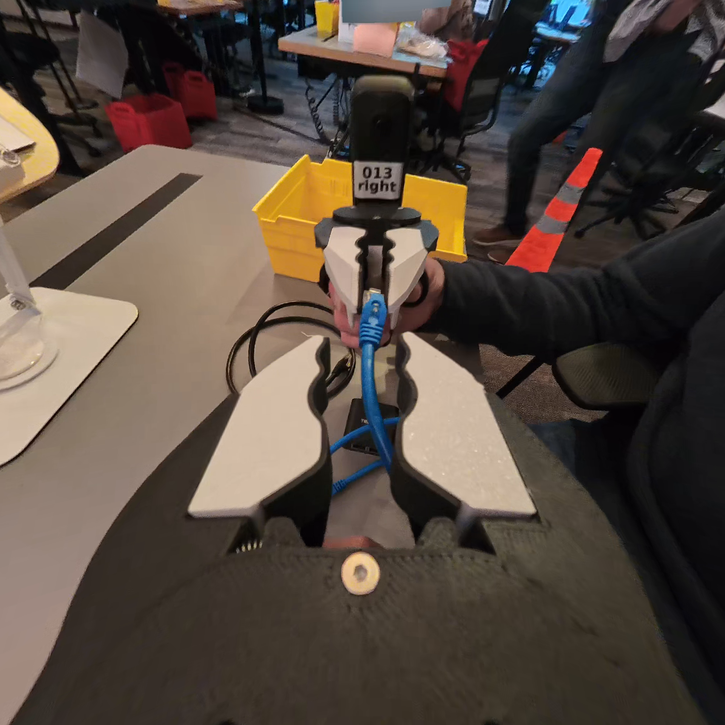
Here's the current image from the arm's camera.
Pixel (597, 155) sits 1.05 m from the camera.
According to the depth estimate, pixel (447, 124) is 2.09 m from the camera.
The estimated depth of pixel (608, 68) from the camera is 1.26 m.
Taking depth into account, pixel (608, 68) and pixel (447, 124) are 1.02 m apart.
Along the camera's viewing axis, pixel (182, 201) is 0.58 m out.
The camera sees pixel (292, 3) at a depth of 4.46 m.
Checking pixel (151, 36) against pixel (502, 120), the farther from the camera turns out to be pixel (502, 120).
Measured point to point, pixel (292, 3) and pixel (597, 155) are 5.97 m apart.
